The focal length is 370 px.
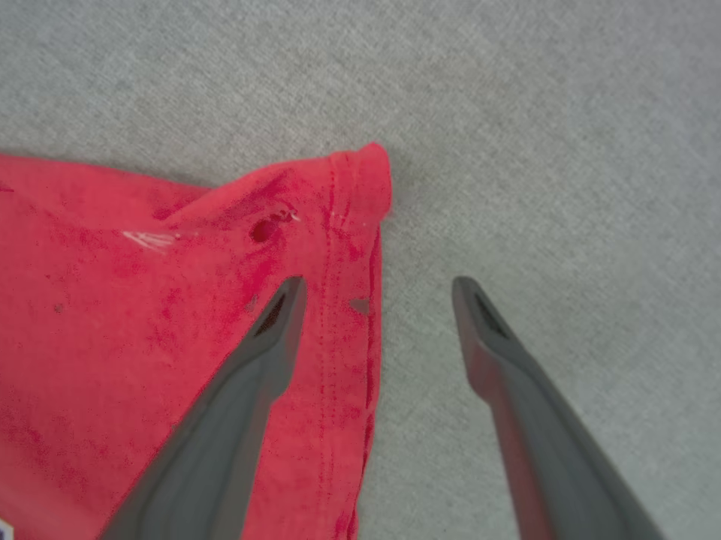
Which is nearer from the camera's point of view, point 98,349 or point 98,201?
point 98,201

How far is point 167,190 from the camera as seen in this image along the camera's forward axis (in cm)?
12.4

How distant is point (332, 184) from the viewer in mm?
113

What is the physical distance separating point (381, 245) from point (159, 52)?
0.324 feet

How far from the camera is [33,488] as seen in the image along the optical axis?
142 millimetres

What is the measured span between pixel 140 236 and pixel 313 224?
2.30 inches

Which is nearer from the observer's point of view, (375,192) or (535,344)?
(375,192)

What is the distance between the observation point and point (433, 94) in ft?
0.419

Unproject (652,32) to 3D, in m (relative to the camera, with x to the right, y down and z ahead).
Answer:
(0.113, -0.092, 0.131)

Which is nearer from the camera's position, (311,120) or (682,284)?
(311,120)

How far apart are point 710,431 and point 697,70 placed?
16.9 centimetres

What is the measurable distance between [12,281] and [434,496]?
19.0cm

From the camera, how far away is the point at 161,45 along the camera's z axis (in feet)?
0.394

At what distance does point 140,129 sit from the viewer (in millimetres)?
125

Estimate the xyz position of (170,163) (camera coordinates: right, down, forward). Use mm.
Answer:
(-66, -37, 128)

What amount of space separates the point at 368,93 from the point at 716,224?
158 millimetres

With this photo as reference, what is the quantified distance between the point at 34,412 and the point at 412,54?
0.194m

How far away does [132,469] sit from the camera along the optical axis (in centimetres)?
14.6

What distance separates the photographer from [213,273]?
13.1 cm

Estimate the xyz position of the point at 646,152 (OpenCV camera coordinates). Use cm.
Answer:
(11.4, -4.7, 13.9)

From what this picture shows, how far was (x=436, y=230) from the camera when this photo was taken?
13.7 cm
